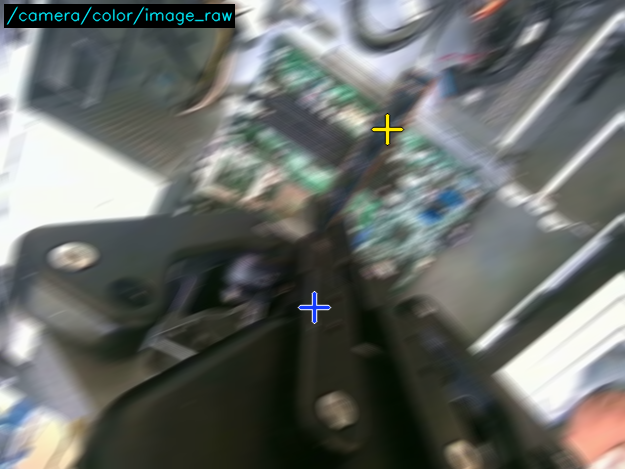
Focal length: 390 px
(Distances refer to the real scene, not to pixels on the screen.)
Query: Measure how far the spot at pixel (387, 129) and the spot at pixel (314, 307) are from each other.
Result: distance from the spot at pixel (387, 129) to the spot at pixel (314, 307) is roughly 3.4 inches
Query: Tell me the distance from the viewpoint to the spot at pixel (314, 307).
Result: In camera coordinates, the spot at pixel (314, 307) has a depth of 3.4 inches.
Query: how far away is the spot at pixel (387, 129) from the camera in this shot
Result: The camera is separated from the spot at pixel (387, 129) by 5.8 inches.
